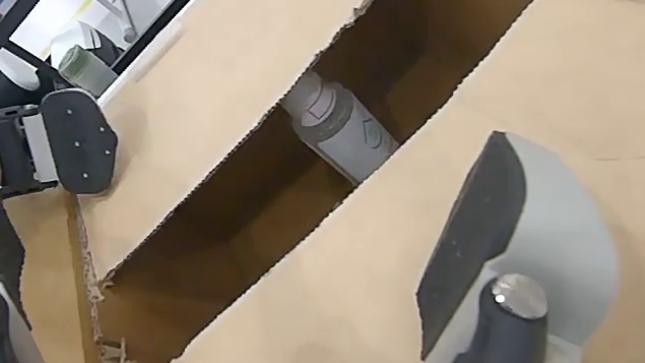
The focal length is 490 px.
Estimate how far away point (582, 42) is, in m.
0.13
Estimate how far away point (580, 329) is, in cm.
7.6
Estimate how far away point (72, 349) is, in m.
0.22
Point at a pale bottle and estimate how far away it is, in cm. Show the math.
Pixel: (336, 128)
Edges: (313, 149), (360, 101)
Apparent span = sqrt((360 - 313)**2 + (149 - 101)**2) = 67 px
Physical span ~ 3.7 cm
Depth = focal length * physical span / apparent span = 490 * 3.7 / 67 = 27.1 cm
